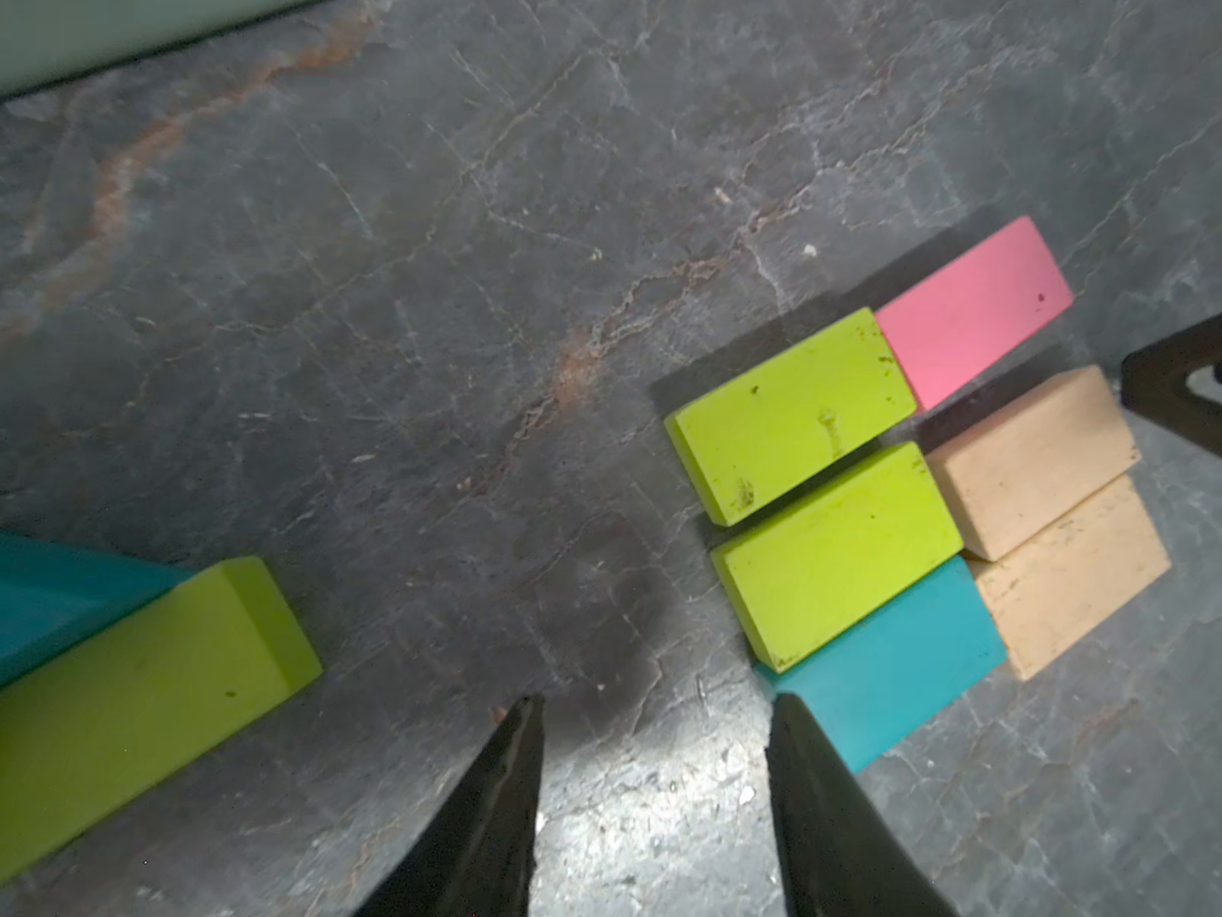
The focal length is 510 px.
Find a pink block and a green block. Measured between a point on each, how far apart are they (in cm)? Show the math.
Pink block: pixel (975, 310), depth ≈ 14.3 cm
Green block: pixel (766, 431), depth ≈ 12.8 cm
Offset across the image ≈ 6.9 cm
Depth offset = 14.3 − 12.8 = 1.5 cm
Straight-line distance = √(offset across the image² + depth offset²) = √(6.9² + 1.5²) = 7.1 cm
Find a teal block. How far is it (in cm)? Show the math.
Location: (924, 647)
Edge pixels: (863, 619), (920, 724)
Apparent size = √((920 − 863)² + (724 − 619)²) = 119 px
Real size ≈ 2.9 cm
Distance from the camera = focal length × real size ÷ apparent size = 510 × 2.9 ÷ 119 = 12.4 cm
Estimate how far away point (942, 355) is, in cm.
14.0
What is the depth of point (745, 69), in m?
0.152
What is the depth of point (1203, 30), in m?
0.189
